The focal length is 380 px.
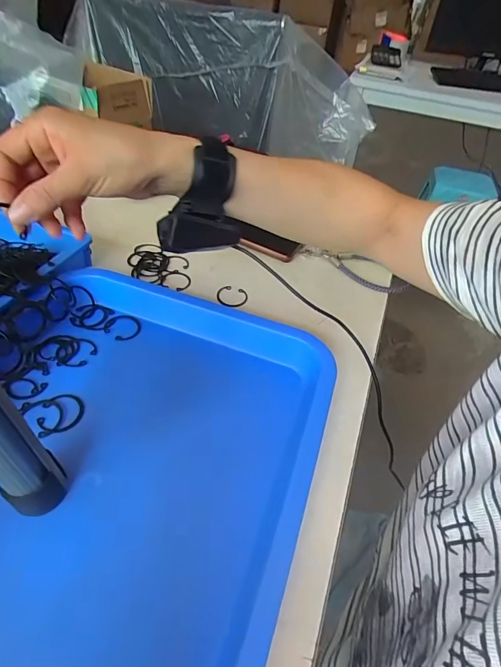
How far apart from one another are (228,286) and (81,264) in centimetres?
17.4

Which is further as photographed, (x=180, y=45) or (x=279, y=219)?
(x=180, y=45)

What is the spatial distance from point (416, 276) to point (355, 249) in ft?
0.221

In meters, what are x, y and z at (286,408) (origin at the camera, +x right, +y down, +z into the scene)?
(0.033, 0.069, 0.350)

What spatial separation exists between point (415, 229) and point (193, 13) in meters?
0.686

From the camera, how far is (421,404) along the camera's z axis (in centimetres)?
144.1

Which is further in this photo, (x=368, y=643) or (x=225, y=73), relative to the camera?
(x=225, y=73)

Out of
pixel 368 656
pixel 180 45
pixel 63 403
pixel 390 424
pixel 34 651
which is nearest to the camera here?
pixel 34 651

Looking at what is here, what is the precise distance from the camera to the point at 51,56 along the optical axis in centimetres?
47.1

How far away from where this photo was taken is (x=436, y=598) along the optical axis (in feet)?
0.678

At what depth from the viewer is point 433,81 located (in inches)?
60.64

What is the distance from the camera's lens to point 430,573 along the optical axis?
221mm

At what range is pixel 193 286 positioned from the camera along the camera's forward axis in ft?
1.514

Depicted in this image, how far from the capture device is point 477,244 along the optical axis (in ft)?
0.897

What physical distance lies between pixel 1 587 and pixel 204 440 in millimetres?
162

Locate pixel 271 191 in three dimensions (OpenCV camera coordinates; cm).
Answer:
(1.8, -12.3, 32.9)

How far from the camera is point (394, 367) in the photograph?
1.469m

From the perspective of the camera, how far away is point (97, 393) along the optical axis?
340 millimetres

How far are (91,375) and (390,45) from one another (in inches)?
75.46

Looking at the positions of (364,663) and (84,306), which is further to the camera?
(84,306)

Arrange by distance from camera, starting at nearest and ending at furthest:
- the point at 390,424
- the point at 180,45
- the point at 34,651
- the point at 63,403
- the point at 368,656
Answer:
the point at 34,651, the point at 368,656, the point at 63,403, the point at 180,45, the point at 390,424

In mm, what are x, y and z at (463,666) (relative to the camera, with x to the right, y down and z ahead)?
(93, 145, 166)

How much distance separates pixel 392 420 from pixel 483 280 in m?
1.276
